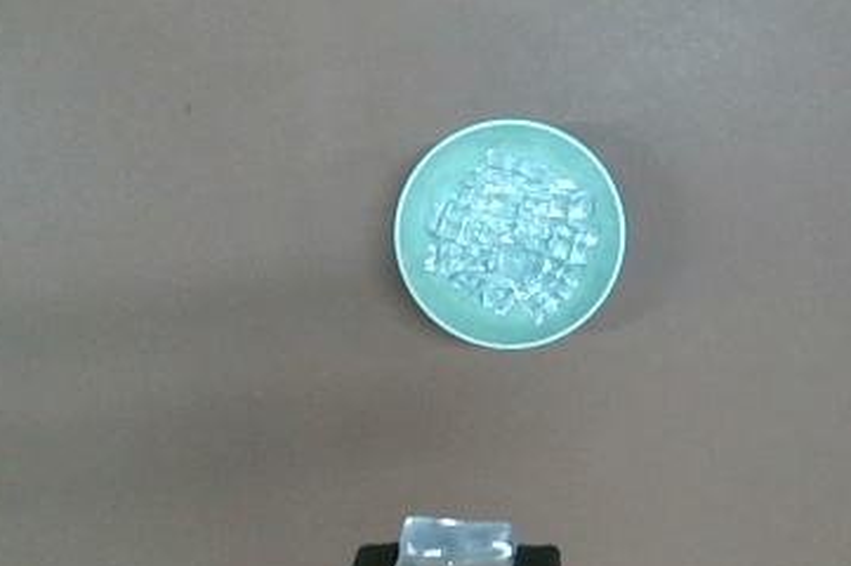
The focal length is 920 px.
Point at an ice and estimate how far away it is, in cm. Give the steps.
Position in the image: (512, 229)
Opposite edges: (446, 196), (582, 272)
Size in pixels = √((582 − 446)² + (272 − 196)²) = 156 px
Physical size ≈ 9.5 cm
Depth = focal length × physical size / size in pixels = 920 × 9.5 / 156 = 56.0 cm
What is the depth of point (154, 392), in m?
0.596
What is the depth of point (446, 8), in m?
0.564
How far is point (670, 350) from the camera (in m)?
0.594
